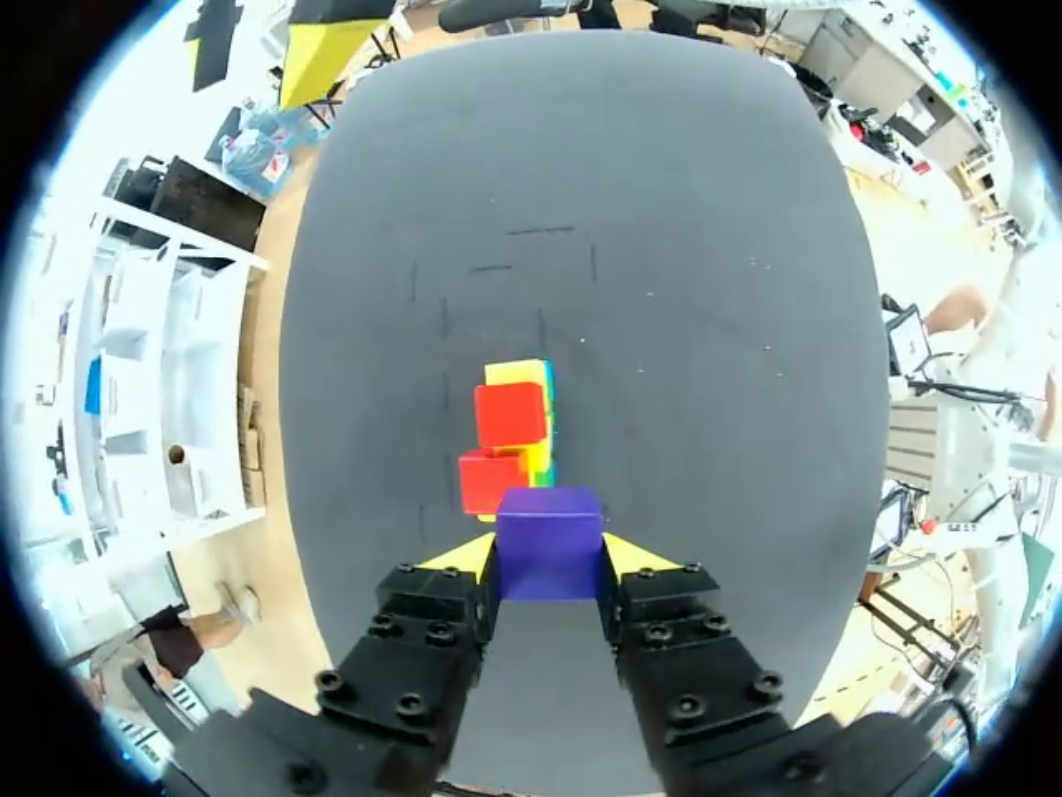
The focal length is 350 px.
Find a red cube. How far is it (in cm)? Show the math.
Position in the image: (510, 410)
Endpoints: (477, 418), (545, 412)
Span in pixels = sqrt((545 - 477)**2 + (418 - 412)**2) = 68 px
Actual span ~ 3.3 cm
Distance = focal length * actual span / span in pixels = 350 * 3.3 / 68 = 17.0 cm
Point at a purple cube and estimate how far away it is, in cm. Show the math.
Position in the image: (551, 527)
Endpoints: (496, 543), (603, 543)
Span in pixels = 603 - 496 = 107 px
Actual span ~ 3.2 cm
Distance = focal length * actual span / span in pixels = 350 * 3.2 / 107 = 10.5 cm
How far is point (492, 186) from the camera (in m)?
0.28
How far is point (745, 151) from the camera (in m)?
0.26
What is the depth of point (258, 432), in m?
1.13
